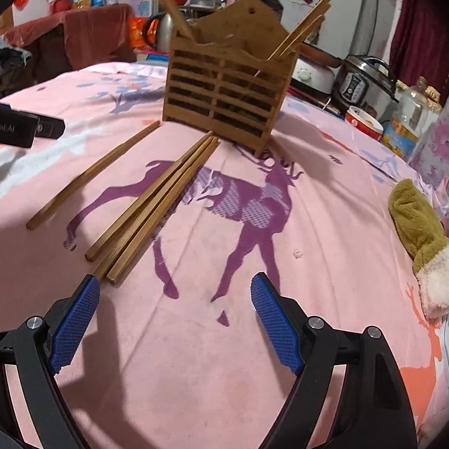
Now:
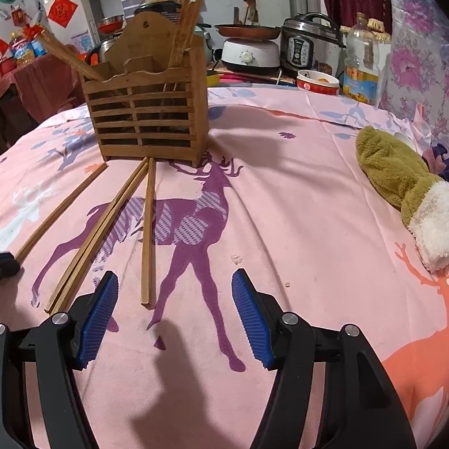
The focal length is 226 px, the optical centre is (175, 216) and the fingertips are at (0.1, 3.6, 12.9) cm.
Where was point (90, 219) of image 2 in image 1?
[150, 171]
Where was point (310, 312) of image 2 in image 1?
[347, 315]
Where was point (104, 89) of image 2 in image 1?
[195, 50]
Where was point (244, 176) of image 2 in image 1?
[303, 182]
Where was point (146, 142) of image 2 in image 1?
[218, 116]
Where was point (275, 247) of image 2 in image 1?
[328, 252]
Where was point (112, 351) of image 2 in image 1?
[169, 319]
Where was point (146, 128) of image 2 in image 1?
[223, 104]
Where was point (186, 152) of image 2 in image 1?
[253, 140]
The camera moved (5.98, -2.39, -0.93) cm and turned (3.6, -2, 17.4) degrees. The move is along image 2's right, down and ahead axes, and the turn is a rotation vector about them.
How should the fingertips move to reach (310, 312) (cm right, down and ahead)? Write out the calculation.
Same point in image 1: (347, 315)
Lens distortion: too large to triangulate
Depth ≈ 12.0 cm
Right of the camera ≈ 9.0 cm
Down from the camera ≈ 6.3 cm
Offset = (right, down, depth) - fingertips = (9.0, 6.3, 12.0) - (0.1, 3.6, 12.9) = (8.9, 2.7, -0.9) cm
Between the fingers? no
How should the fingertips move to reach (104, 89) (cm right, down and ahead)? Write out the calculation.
Same point in image 1: (195, 50)
Lens distortion: too large to triangulate
Depth ≈ 22.8 cm
Right of the camera ≈ -8.5 cm
Down from the camera ≈ -15.2 cm
Offset = (right, down, depth) - fingertips = (-8.5, -15.2, 22.8) - (0.1, 3.6, 12.9) = (-8.6, -18.8, 9.9) cm
Between the fingers? no
